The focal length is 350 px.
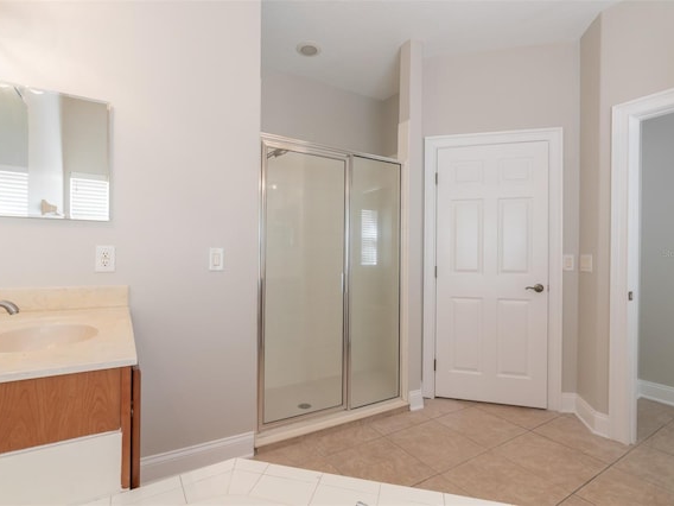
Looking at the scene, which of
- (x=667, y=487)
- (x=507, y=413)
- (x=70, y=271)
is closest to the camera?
(x=70, y=271)

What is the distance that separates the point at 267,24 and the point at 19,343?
2.45 metres

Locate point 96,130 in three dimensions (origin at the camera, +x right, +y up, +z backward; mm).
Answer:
(-1129, 576, -1589)

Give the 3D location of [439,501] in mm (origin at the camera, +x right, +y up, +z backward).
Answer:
(177, -431, -608)

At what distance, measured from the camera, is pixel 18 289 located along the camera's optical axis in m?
1.45

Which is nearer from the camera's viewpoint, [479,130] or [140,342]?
[140,342]

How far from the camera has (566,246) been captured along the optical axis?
2679 mm

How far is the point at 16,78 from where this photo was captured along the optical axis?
4.77 feet

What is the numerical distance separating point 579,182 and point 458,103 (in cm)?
109

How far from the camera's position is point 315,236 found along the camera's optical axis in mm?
2508

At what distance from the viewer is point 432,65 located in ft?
9.58

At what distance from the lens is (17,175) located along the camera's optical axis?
57.1 inches

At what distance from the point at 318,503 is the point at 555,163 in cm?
292

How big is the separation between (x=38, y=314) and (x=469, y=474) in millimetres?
2235

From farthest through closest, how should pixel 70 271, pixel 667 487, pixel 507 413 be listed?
pixel 507 413 > pixel 667 487 > pixel 70 271

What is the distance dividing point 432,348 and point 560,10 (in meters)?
2.57

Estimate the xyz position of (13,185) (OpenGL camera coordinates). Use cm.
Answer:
(-139, 29, -145)

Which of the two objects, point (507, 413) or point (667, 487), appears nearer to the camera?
point (667, 487)

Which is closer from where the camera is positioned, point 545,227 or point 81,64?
point 81,64

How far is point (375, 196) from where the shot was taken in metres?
2.72

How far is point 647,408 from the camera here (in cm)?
281

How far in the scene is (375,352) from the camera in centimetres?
276

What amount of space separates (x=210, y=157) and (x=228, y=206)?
0.28m
